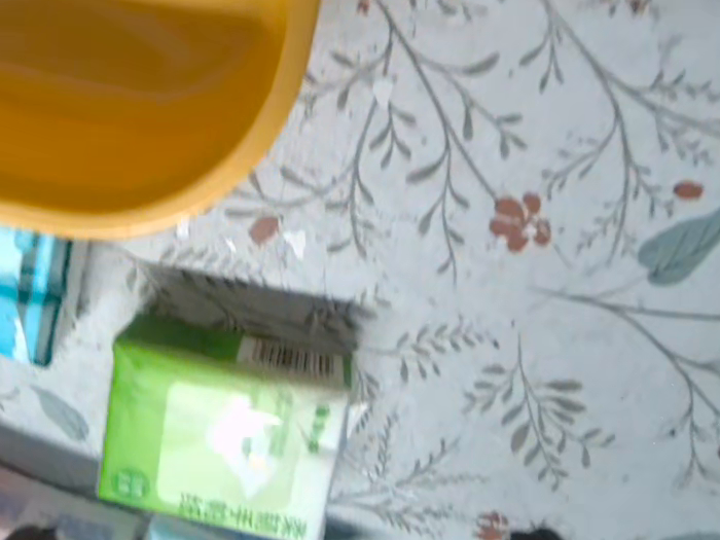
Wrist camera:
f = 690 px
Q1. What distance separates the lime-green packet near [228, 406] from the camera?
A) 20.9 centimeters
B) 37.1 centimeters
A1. A)

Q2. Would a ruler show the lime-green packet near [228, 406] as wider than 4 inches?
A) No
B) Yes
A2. A)

